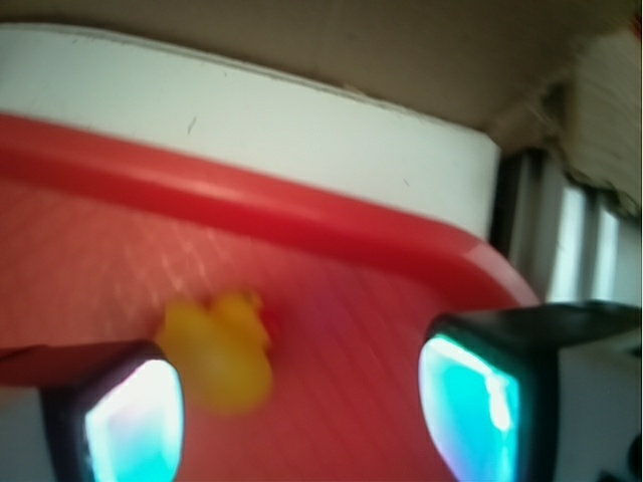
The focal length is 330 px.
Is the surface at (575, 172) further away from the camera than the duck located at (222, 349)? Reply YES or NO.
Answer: YES
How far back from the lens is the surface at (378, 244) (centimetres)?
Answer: About 9.9 centimeters
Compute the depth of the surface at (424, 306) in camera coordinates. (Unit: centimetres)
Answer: About 11.2 centimeters
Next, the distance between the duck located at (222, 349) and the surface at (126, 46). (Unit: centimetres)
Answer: About 11.3 centimeters
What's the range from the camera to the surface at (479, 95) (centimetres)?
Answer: About 11.5 centimeters
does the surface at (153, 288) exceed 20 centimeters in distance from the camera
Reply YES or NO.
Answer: NO
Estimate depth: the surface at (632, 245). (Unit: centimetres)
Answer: About 11.5 centimeters
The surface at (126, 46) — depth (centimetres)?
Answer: About 11.5 centimeters
